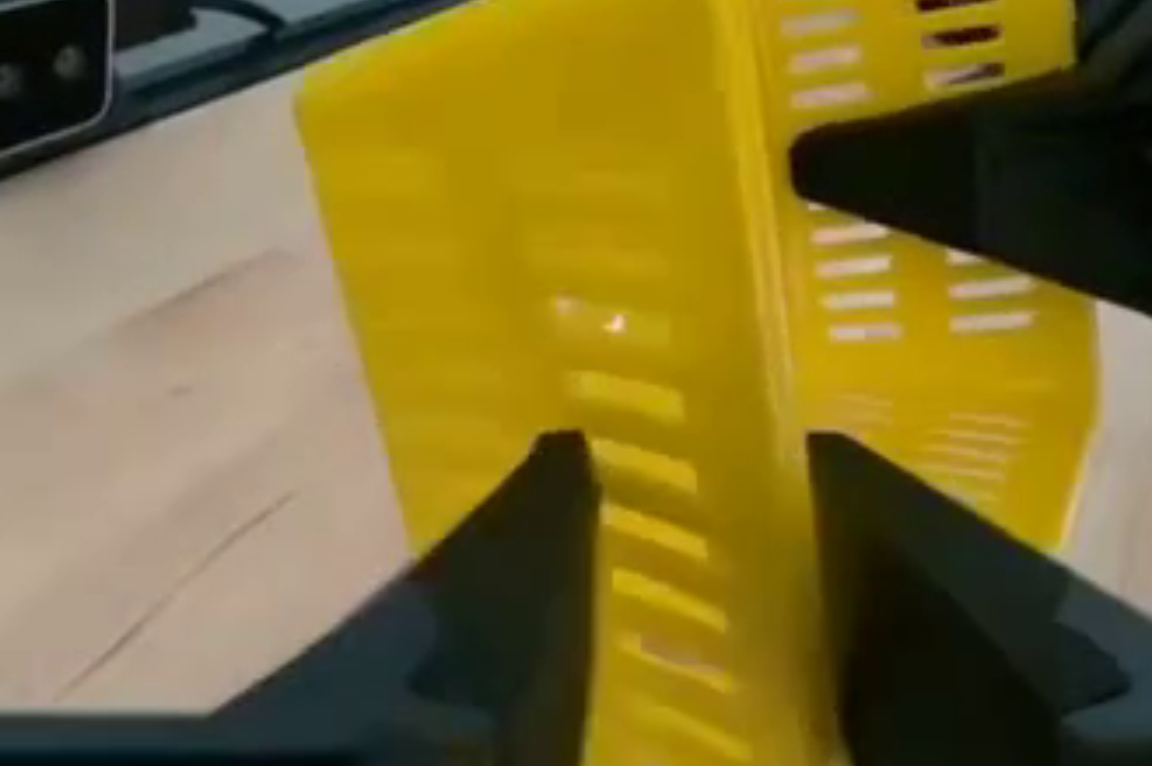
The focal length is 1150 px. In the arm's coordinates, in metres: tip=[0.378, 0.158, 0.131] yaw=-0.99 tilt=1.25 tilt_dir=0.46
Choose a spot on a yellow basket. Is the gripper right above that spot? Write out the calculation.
Yellow basket: at (600, 285)
Where the gripper would land: (714, 475)
Offset right in the picture: about -0.016 m
Offset up in the picture: about 0.008 m
Picture right, in the arm's axes = (cos(yaw), sin(yaw)) = (cos(-0.99), sin(-0.99)) = (0.549, -0.836)
Picture up, in the arm's axes = (-sin(yaw), cos(yaw)) = (0.836, 0.549)
Move = offset right * picture right + offset up * picture up = -0.016 * (0.549, -0.836) + 0.008 * (0.836, 0.549) = (-0.002, 0.018) m
Target = tip + move = (0.378, 0.158) + (-0.002, 0.018) = (0.376, 0.176) m
Length of the move = sqrt((-0.002)^2 + 0.018^2) = 0.018 m
Lined up (within 0.02 m)? 0.018 < 0.02, so yes
